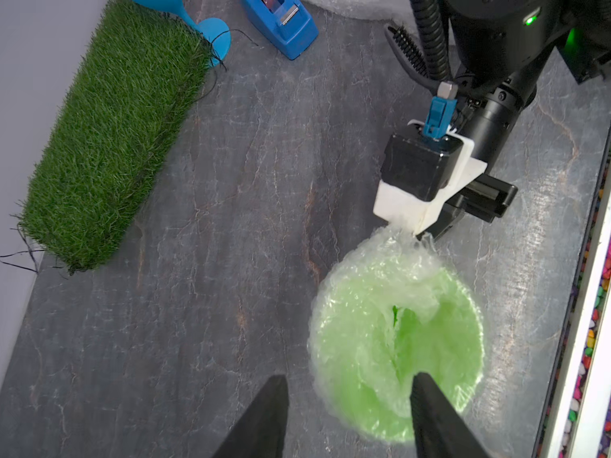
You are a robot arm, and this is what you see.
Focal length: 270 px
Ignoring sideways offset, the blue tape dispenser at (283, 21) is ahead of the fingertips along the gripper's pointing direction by 33.6cm.
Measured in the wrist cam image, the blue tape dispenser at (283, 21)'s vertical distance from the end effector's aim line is 15.9cm up.
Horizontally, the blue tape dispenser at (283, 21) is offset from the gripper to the left.
